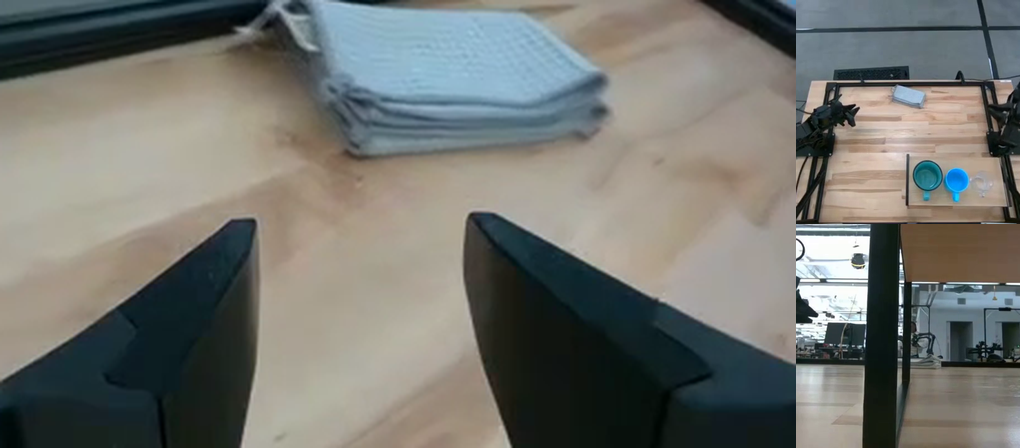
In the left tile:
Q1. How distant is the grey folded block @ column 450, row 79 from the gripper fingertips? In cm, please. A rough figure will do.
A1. Distance is 30 cm.

